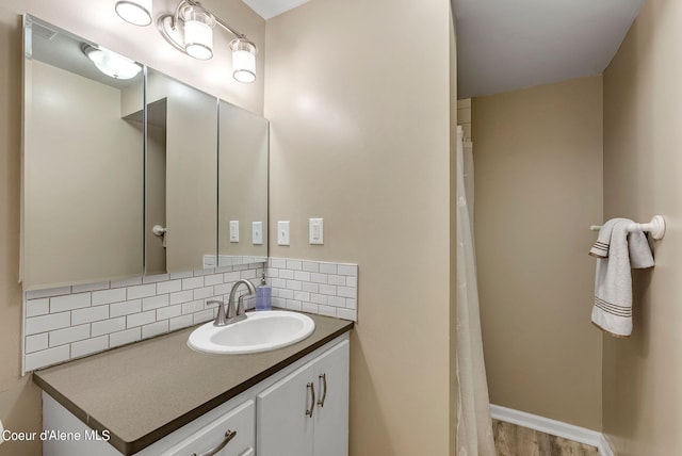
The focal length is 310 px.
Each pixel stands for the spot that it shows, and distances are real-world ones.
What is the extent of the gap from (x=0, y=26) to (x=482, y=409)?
245cm

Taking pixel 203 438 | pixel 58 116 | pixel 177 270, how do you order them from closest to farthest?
1. pixel 203 438
2. pixel 58 116
3. pixel 177 270

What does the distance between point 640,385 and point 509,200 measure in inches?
47.2

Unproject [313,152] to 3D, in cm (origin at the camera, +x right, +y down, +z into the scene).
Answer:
(-14, -38, 154)

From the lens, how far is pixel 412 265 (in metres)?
1.30

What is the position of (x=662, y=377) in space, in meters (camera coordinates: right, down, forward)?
(1.20, 0.56, 1.14)

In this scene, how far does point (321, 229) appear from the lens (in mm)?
1512

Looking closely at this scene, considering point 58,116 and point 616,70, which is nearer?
point 58,116

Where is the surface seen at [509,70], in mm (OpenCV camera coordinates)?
(1040, -968, 1882)

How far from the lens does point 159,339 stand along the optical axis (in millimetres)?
1190

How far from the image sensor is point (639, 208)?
1.35m

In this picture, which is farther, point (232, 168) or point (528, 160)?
point (528, 160)

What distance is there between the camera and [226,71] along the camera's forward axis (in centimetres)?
153

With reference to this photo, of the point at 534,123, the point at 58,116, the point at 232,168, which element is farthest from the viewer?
the point at 534,123

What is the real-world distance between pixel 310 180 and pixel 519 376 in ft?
6.44

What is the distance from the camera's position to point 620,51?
1.60 metres

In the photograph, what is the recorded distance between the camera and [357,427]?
1.43 metres

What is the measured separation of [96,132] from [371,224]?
42.6 inches

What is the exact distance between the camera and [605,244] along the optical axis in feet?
4.27

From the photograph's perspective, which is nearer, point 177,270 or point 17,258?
point 17,258

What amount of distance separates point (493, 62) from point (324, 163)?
1208mm

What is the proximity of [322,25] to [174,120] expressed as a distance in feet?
2.85

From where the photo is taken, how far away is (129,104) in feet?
3.71
